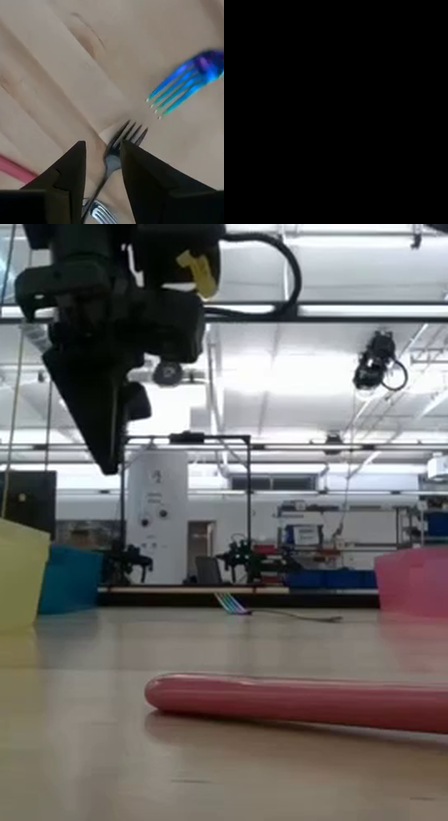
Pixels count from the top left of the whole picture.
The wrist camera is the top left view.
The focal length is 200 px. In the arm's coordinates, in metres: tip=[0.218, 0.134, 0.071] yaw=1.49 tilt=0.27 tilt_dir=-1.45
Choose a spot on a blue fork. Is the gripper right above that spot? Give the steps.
Blue fork: pixel (199, 69)
Where the gripper would land: (121, 99)
Offset right in the picture ≈ 0.058 m
Offset up in the picture ≈ 0.029 m
Picture right, in the arm's axes = (cos(yaw), sin(yaw)) = (cos(1.49), sin(1.49)) = (0.081, 0.997)
Picture up, in the arm's axes = (-sin(yaw), cos(yaw)) = (-0.997, 0.081)
Move = offset right × picture right + offset up × picture up = 0.058 × (0.081, 0.997) + 0.029 × (-0.997, 0.081) = (-0.024, 0.060) m
New position = tip + move = (0.218, 0.134) + (-0.024, 0.060) = (0.194, 0.194) m
Distance to move = √((-0.024)² + 0.060²) = 0.065 m
Lined up (within 0.02 m)? 0.065 ≥ 0.02, so no
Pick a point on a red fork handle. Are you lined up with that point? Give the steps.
Red fork handle: pixel (10, 168)
Where the gripper would land: (121, 99)
Offset right in the picture ≈ -0.127 m
Offset up in the picture ≈ -0.100 m
Picture right, in the arm's axes = (cos(yaw), sin(yaw)) = (cos(1.49), sin(1.49)) = (0.081, 0.997)
Picture up, in the arm's axes = (-sin(yaw), cos(yaw)) = (-0.997, 0.081)
Move = offset right × picture right + offset up × picture up = -0.127 × (0.081, 0.997) + (-0.100) × (-0.997, 0.081) = (0.089, -0.135) m
New position = tip + move = (0.218, 0.134) + (0.089, -0.135) = (0.307, -0.001) m
Distance to move = √(0.089² + (-0.135)²) = 0.162 m
Lined up (within 0.02 m)? 0.162 ≥ 0.02, so no
